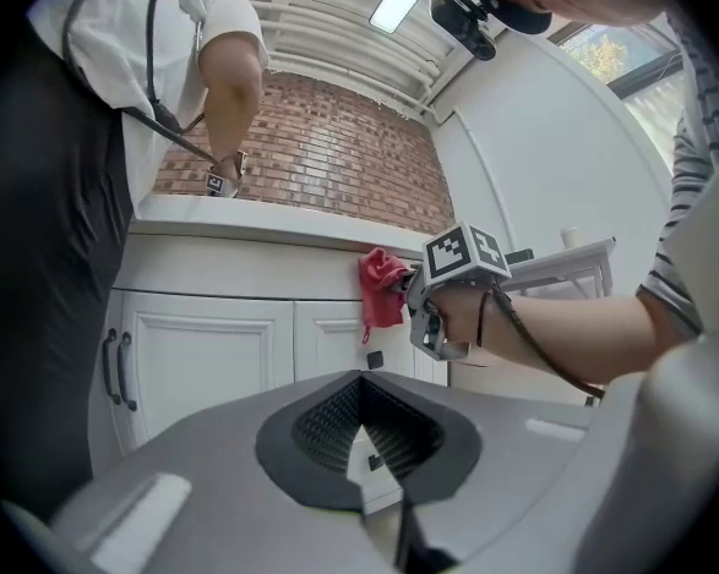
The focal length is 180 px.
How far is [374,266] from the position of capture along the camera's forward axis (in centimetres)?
31.1

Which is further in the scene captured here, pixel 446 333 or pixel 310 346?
pixel 310 346

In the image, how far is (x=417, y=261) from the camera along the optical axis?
0.414m

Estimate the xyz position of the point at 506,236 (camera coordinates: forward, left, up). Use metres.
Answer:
(0.945, -0.903, 0.299)

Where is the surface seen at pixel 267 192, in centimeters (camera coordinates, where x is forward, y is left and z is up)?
(72.9, 41.8, 43.0)

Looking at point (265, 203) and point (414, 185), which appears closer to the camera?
point (265, 203)

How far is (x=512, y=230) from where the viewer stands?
89.7 centimetres

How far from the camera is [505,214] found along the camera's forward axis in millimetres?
922

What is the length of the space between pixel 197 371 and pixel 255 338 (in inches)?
4.25

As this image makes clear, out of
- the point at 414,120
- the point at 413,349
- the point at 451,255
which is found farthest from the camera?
the point at 414,120

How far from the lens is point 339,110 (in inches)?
39.48

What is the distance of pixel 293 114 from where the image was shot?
2.764ft

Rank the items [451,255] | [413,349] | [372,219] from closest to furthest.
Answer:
1. [451,255]
2. [413,349]
3. [372,219]

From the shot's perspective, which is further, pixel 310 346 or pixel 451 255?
pixel 310 346

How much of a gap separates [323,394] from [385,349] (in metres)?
0.288

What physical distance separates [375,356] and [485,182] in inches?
54.81

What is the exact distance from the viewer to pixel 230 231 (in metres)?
0.241

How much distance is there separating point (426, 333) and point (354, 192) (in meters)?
0.906

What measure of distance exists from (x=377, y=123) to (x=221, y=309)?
5.341 feet

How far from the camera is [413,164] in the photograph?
119.7 cm

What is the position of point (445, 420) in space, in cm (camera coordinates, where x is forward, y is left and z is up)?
(5.7, -3.2, -5.0)

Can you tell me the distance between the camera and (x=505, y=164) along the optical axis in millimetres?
899

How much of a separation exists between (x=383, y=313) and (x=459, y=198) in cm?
135.6
